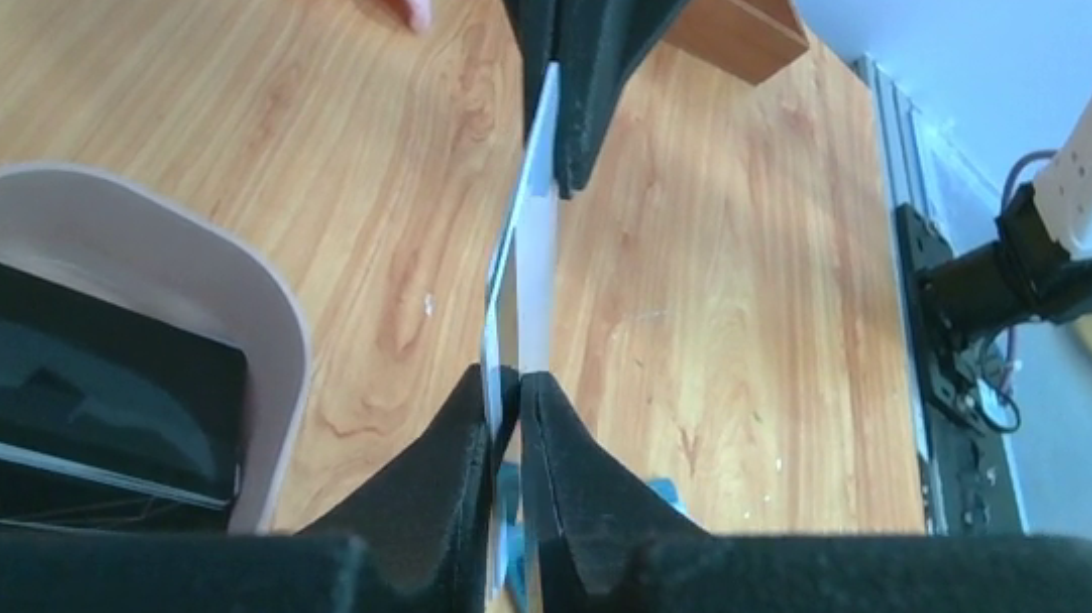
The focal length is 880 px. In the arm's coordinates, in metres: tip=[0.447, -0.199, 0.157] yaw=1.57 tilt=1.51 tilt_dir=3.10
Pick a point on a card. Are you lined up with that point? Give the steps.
Card: at (39, 380)
Going straight down, the gripper lands at: (213, 572)
Offset right in the picture ≈ -0.061 m
Offset up in the picture ≈ 0.030 m
Picture right, in the arm's axes = (cos(yaw), sin(yaw)) = (cos(1.57), sin(1.57)) = (0.001, 1.000)
Picture up, in the arm's axes = (-sin(yaw), cos(yaw)) = (-1.000, 0.001)
Move = offset right · picture right + offset up · picture up = -0.061 · (0.001, 1.000) + 0.030 · (-1.000, 0.001) = (-0.030, -0.061) m
Target = tip + move = (0.447, -0.199) + (-0.030, -0.061) = (0.417, -0.260) m
Distance to move = √((-0.030)² + (-0.061)²) = 0.068 m
Lined up (within 0.02 m)? 0.068 ≥ 0.02, so no
